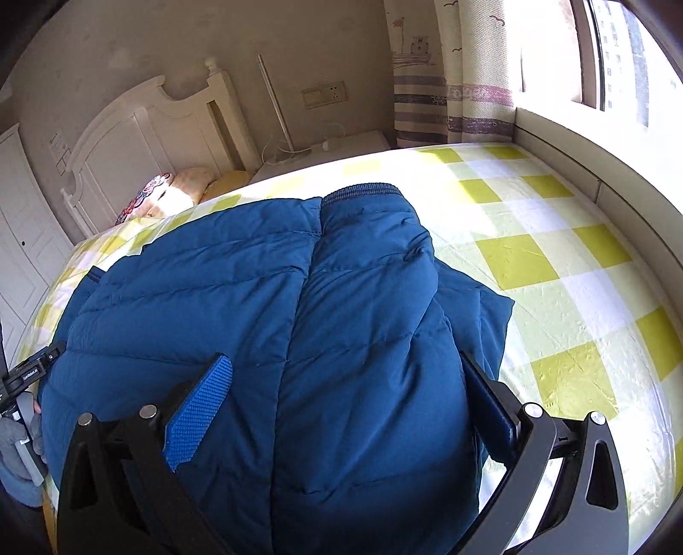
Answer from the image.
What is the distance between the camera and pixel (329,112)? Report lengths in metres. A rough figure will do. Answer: 0.91 metres.
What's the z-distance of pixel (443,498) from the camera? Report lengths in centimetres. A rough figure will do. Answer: 6 centimetres.
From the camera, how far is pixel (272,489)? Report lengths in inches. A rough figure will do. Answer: 3 inches.
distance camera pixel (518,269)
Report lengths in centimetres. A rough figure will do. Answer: 17 centimetres.
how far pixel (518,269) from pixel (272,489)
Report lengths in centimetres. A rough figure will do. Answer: 20 centimetres.
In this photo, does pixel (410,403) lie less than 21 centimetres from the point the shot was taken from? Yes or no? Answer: Yes.
